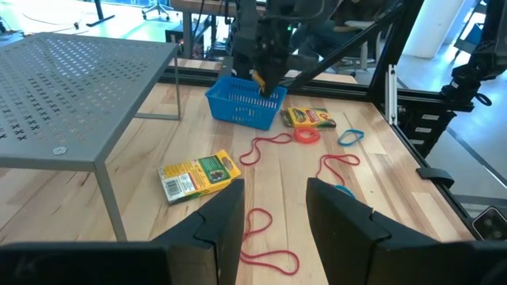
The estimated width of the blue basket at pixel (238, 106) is 154 millimetres.
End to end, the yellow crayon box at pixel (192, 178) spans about 113 millimetres.
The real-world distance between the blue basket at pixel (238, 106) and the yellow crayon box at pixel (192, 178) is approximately 189 millimetres.
